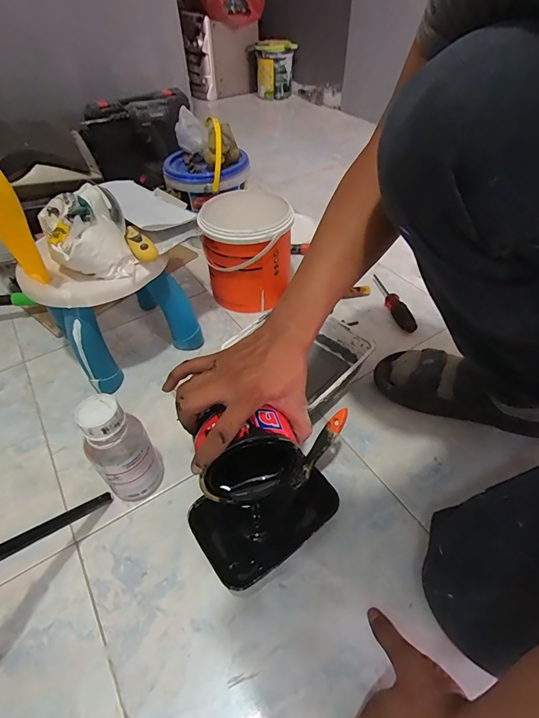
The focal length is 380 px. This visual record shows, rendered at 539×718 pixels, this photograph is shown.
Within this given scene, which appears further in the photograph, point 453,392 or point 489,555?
point 453,392

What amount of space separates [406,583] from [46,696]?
0.413 meters

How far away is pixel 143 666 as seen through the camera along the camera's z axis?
16.09 inches

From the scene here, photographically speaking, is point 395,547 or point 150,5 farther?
point 150,5

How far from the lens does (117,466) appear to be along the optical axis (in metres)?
0.460

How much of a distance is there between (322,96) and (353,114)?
0.825 ft

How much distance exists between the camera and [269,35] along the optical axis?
1.821 m

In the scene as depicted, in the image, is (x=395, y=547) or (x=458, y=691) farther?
(x=395, y=547)

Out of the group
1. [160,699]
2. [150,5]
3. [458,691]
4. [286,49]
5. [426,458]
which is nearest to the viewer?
[458,691]

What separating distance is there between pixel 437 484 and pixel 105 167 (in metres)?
1.171

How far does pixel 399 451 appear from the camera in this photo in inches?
22.59

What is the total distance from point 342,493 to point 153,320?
0.515m

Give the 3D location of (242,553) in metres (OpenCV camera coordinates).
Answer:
(-0.032, 0.225, 0.436)

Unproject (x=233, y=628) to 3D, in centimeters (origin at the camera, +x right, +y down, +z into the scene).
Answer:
(-4.1, 30.7, 43.0)

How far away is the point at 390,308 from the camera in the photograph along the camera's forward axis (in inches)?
30.83

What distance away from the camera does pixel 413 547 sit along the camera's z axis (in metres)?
0.490

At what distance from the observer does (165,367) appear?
2.317 feet

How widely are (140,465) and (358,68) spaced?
182.6 cm

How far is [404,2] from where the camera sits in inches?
56.23

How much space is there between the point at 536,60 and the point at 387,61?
1.717 meters

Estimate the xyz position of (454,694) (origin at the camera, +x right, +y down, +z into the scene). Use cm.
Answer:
(15.7, 28.5, 32.0)

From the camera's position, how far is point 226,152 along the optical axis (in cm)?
83.4

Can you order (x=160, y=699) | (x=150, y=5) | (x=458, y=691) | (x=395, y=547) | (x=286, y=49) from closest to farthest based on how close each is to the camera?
1. (x=458, y=691)
2. (x=160, y=699)
3. (x=395, y=547)
4. (x=150, y=5)
5. (x=286, y=49)
